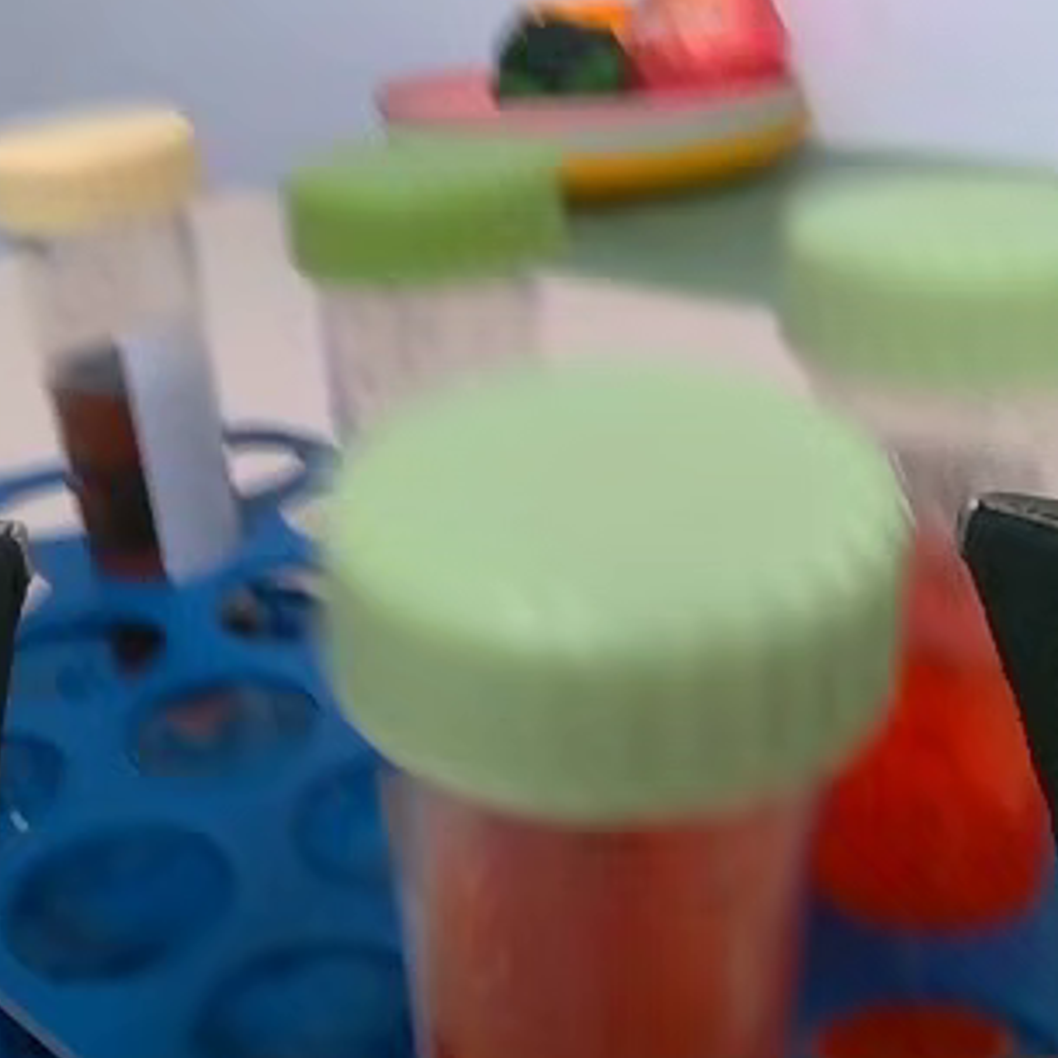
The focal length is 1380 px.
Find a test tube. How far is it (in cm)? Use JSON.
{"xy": [615, 587], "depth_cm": 7.2}
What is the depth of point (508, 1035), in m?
0.09
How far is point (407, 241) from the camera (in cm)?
15.3
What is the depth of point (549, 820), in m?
0.08
